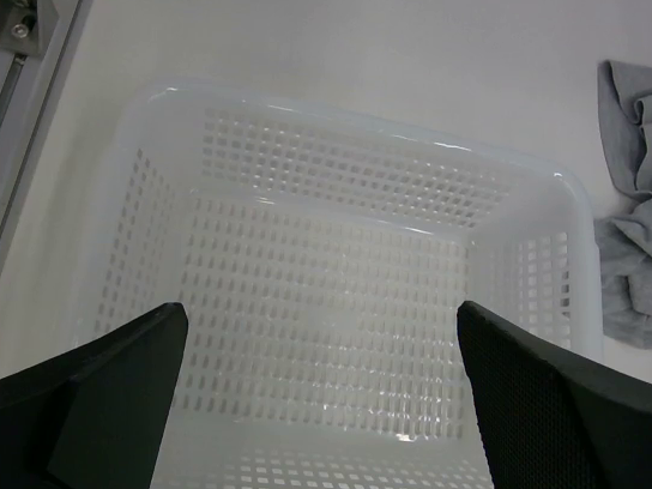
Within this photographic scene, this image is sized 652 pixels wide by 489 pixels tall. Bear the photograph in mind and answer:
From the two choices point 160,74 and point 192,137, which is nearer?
point 192,137

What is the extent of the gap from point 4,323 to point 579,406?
1.273 feet

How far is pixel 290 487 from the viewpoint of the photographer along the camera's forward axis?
28.1 cm

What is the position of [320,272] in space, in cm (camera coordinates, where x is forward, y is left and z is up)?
(40.2, 0.5, -2.4)

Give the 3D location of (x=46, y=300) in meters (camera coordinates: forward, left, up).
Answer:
(0.351, 0.216, -0.043)

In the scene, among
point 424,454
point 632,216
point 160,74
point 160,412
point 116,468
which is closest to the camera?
point 116,468

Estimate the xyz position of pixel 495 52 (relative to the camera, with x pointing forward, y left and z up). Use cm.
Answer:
(51.7, -18.5, 21.0)

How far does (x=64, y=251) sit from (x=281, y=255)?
0.173 meters

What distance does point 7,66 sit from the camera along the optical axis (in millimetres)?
352

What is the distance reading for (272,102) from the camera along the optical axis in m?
0.319

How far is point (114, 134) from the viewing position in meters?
0.291

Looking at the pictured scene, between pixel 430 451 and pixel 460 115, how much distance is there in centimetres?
32.3

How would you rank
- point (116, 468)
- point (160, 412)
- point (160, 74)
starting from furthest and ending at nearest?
point (160, 74)
point (160, 412)
point (116, 468)

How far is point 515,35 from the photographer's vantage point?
0.529 m

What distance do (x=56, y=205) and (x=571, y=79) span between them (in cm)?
54.0

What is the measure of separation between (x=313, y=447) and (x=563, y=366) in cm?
29.4

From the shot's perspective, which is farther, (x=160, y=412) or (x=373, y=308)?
(x=373, y=308)

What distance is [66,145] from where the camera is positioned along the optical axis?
38.6 centimetres

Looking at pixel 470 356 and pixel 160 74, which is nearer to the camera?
pixel 470 356

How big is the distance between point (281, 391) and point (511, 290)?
0.683 feet

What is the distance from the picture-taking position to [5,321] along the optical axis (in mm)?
341

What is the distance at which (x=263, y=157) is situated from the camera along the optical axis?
360 millimetres

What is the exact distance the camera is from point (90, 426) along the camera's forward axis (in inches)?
3.49
